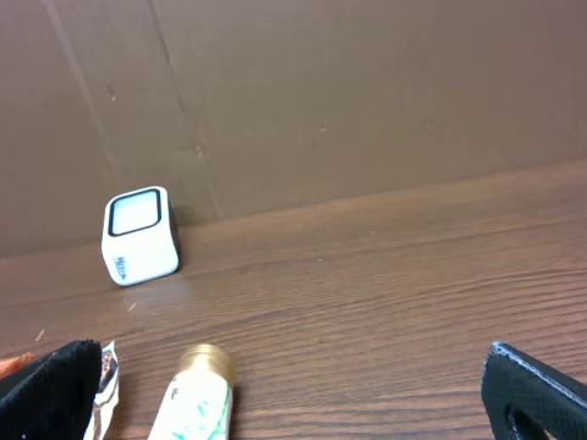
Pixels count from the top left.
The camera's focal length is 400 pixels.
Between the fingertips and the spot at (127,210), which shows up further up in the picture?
The spot at (127,210)
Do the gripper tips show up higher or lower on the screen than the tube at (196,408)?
Higher
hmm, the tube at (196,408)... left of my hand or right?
Left
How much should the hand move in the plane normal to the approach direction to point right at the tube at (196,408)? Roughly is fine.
Left 6 centimeters, down 16 centimeters
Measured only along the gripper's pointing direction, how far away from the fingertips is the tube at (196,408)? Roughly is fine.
Around 12 centimeters
